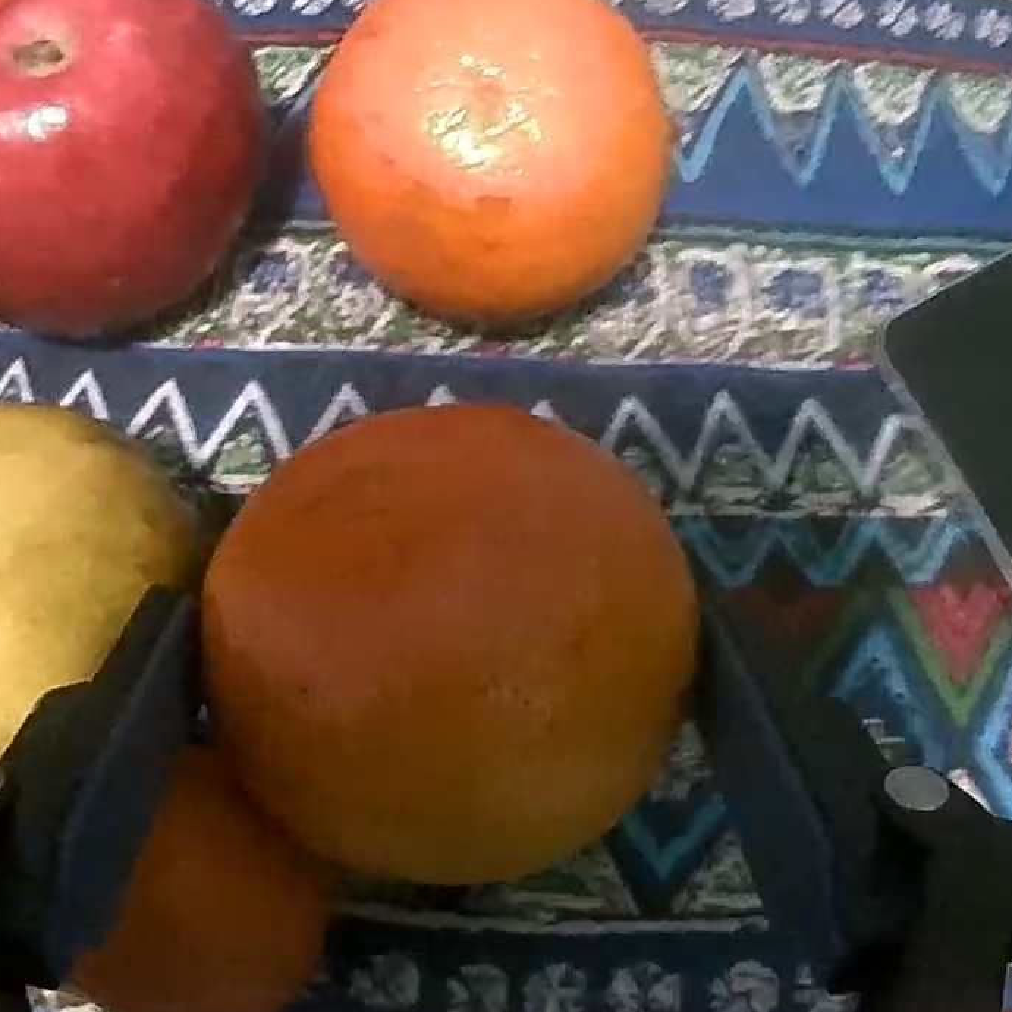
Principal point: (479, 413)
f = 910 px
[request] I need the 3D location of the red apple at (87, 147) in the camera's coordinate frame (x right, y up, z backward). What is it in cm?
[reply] (-5.9, 3.8, -13.8)
